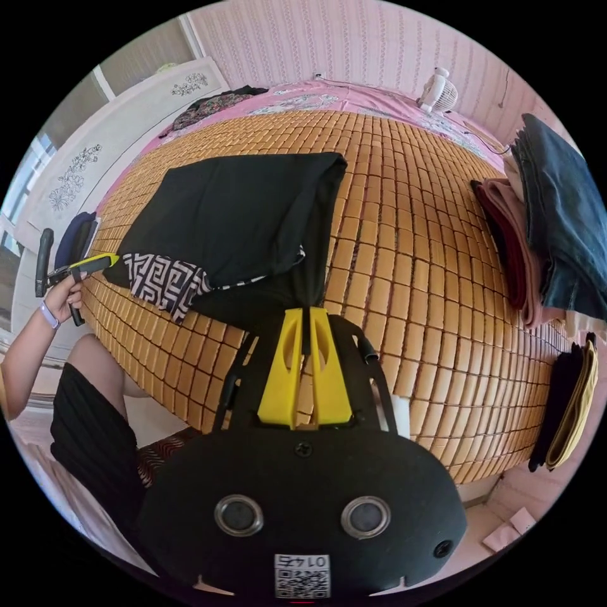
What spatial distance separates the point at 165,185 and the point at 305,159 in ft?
1.062

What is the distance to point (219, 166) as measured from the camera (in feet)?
0.851

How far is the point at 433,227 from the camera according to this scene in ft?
0.625

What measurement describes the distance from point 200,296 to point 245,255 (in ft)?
0.245

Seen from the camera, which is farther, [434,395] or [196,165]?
[196,165]

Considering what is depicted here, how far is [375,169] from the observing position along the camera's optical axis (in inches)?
9.09

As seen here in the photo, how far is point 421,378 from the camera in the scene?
15.0cm

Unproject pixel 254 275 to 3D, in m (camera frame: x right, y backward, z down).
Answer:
(-0.055, -0.192, -0.038)

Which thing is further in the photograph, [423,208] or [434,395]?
[423,208]

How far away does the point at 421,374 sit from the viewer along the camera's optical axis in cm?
15.1

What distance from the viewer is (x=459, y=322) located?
0.519 ft

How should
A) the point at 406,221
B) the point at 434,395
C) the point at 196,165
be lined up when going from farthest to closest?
the point at 196,165
the point at 406,221
the point at 434,395

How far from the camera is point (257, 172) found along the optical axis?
9.41 inches

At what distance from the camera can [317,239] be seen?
19.5 cm

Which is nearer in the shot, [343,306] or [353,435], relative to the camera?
[353,435]

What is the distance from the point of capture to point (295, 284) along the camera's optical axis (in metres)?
0.186

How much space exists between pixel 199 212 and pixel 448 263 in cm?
36.7

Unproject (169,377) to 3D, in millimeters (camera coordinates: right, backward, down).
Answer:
(-168, -176, 86)

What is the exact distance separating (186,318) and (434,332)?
29.0 cm

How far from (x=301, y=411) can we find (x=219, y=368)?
0.320 ft

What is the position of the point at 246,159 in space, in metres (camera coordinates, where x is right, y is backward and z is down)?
(-0.108, -0.254, -0.283)

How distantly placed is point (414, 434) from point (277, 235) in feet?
0.879

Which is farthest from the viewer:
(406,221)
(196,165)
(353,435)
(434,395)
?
(196,165)
